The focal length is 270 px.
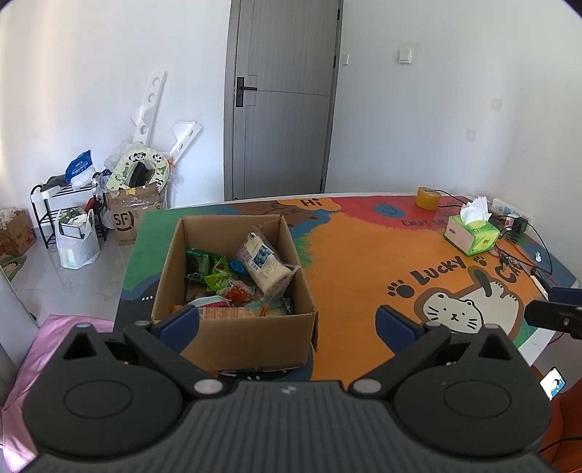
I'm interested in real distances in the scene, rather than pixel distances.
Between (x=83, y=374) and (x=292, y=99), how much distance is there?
6.934 feet

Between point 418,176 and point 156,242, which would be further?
point 418,176

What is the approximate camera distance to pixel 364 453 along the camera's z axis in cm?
3.7

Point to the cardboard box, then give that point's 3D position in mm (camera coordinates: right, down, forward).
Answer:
[236,327], at (-45, 73, 225)

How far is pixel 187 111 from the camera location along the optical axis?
164.0 centimetres

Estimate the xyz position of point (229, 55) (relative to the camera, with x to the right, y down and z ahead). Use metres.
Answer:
(-0.409, -1.299, 1.524)

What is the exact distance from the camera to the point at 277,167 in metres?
2.104

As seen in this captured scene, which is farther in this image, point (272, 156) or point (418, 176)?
point (272, 156)

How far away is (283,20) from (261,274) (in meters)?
2.024

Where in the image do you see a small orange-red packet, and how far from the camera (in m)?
[238,293], 0.313 m

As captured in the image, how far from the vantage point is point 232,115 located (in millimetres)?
1764

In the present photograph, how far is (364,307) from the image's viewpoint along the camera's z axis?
38.4 centimetres

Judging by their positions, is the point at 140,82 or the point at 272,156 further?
the point at 272,156

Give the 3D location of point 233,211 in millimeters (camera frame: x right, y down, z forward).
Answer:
(-130, -76, 633)

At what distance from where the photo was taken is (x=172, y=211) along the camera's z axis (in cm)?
61.5

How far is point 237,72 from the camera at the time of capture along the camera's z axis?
5.286ft

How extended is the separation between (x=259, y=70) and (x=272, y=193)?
996mm

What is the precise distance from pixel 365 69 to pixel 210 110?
110.2 cm

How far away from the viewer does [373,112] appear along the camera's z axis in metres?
1.510
